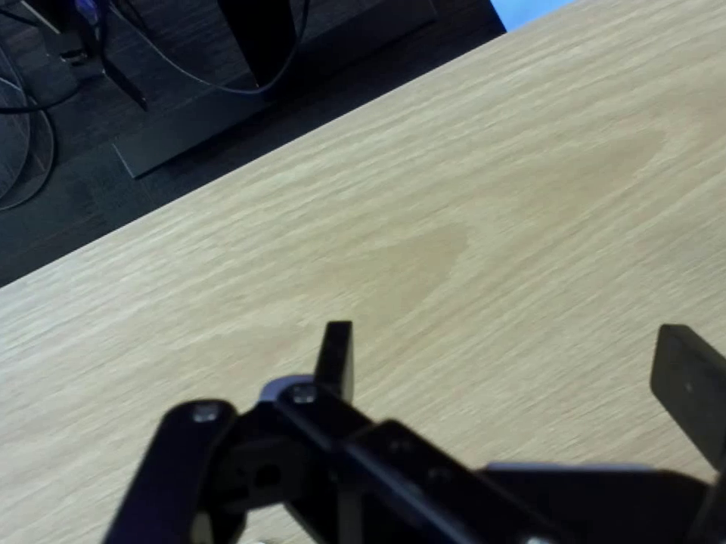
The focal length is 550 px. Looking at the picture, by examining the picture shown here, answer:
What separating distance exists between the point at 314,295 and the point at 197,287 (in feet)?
0.206

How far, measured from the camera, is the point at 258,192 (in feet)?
0.999

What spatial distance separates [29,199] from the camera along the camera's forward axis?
108.6 centimetres

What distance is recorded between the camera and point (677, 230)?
31.5cm

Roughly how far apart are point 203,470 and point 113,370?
0.238m

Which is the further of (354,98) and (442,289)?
(354,98)

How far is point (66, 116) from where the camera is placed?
3.544 ft

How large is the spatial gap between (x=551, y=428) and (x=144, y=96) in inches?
39.86

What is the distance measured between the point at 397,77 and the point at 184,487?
1.078 metres

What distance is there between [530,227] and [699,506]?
0.247 metres

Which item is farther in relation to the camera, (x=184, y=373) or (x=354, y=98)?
(x=354, y=98)

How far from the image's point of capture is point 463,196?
30.9 centimetres

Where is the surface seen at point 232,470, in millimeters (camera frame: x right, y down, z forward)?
(-24, 37, 105)

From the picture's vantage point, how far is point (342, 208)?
1.006 ft

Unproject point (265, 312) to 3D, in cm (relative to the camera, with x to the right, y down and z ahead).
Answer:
(-5.2, 2.2, 30.7)

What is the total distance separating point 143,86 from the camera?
1076 millimetres

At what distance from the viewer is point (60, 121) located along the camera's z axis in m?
1.081

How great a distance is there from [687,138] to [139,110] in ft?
3.295

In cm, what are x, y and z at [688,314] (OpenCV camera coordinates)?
(19.3, 2.5, 31.6)

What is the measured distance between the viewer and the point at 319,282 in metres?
0.307

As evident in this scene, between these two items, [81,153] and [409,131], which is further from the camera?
[81,153]
